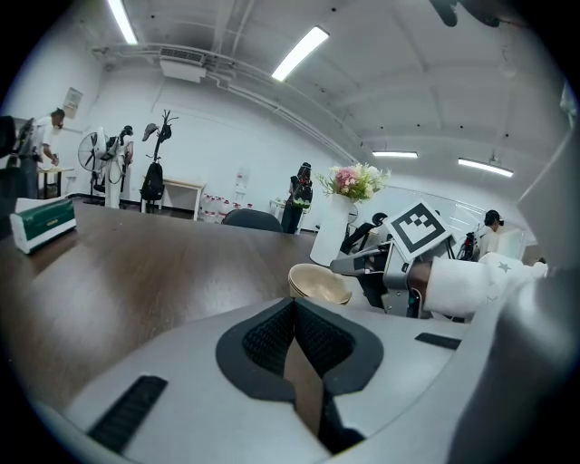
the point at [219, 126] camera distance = 2.26m
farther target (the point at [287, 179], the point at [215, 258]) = the point at [287, 179]
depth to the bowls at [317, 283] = 0.29m
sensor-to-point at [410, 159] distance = 3.20m
